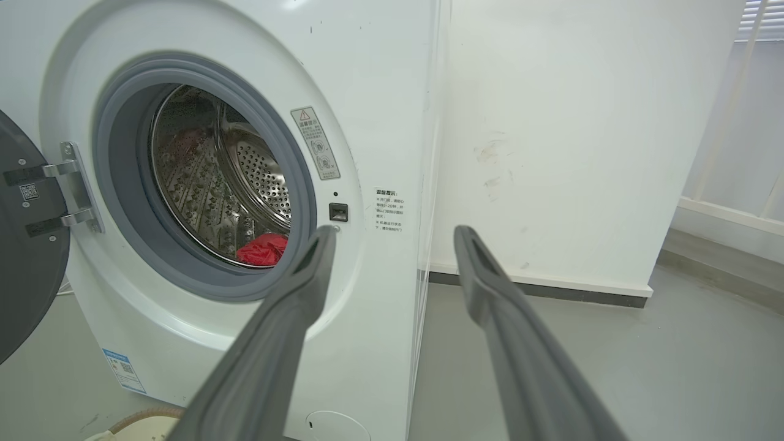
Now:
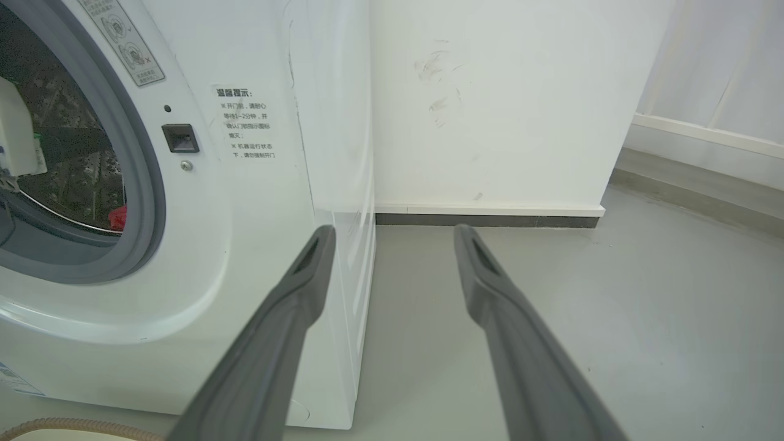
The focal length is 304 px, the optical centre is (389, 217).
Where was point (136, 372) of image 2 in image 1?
hidden
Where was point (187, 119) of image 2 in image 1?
[346, 201]
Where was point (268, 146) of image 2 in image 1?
[399, 224]
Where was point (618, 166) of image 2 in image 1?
[668, 248]
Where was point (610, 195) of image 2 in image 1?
[660, 276]
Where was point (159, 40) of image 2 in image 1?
[344, 157]
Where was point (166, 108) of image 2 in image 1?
[335, 193]
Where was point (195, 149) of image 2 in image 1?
[345, 219]
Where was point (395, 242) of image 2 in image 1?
[445, 302]
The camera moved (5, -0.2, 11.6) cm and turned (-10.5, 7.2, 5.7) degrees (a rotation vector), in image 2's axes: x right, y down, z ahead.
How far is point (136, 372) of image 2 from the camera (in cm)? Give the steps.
Same point in image 1: hidden, so can't triangulate
Estimated depth ≈ 39.2 cm
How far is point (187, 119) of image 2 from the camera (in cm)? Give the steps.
Same point in image 1: (346, 201)
Lens distortion: small
With the camera's turn undone = (346, 201) rotated by (10.5, -7.2, -5.7) degrees = (300, 149)
Parallax in x = 300 − 187 = 113 px
Pixels from centre = 300 − 389 = -89 px
Depth = (focal length × move right − pixels from centre × move ahead) ÷ parallax = (304 × 5 − (-89) × 11.6) ÷ 113 = (1520 − (-1032.4)) ÷ 113 = 2552.4 ÷ 113 = 22.6 cm
